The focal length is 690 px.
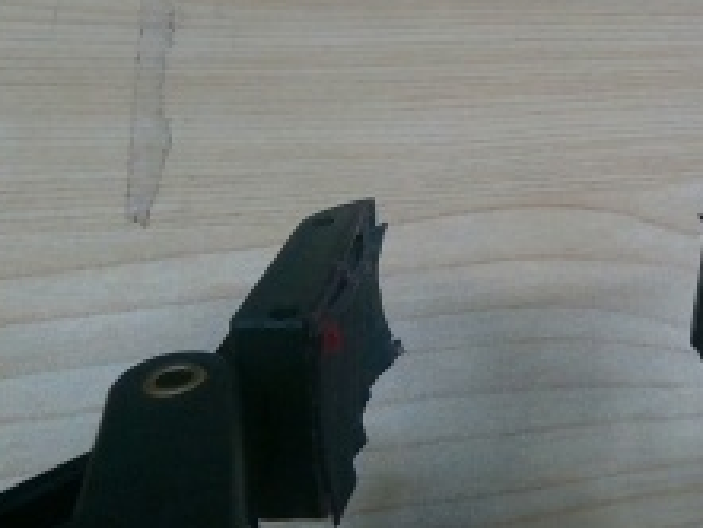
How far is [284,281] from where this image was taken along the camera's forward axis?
83 millimetres

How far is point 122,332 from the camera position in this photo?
14.4 centimetres

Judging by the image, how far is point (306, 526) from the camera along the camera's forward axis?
0.121 m

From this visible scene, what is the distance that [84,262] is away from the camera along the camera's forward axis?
153 mm

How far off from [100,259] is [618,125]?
0.124m

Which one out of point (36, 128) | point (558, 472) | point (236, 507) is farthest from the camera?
point (36, 128)

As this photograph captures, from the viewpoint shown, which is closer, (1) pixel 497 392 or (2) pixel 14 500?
(2) pixel 14 500

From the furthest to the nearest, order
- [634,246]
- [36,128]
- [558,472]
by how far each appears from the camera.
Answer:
[36,128] → [634,246] → [558,472]

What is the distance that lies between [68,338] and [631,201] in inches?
4.80

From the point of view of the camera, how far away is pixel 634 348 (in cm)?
13.4

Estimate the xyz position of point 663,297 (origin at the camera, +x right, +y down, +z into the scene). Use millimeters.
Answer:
(67, 7, 139)

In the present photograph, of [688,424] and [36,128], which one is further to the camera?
[36,128]

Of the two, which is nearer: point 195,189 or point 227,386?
point 227,386

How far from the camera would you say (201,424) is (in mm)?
67

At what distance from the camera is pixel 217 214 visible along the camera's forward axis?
0.157 metres

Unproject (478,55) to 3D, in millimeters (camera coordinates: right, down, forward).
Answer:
(34, -56, 182)

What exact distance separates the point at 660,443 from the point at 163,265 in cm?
10.5

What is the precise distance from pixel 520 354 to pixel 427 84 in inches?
3.08

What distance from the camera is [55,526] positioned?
2.83 inches

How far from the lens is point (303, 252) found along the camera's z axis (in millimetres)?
90

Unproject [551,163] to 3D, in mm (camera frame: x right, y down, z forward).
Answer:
(48, -24, 160)

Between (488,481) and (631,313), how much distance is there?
0.047 m

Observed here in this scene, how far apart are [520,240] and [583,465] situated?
5.1 cm
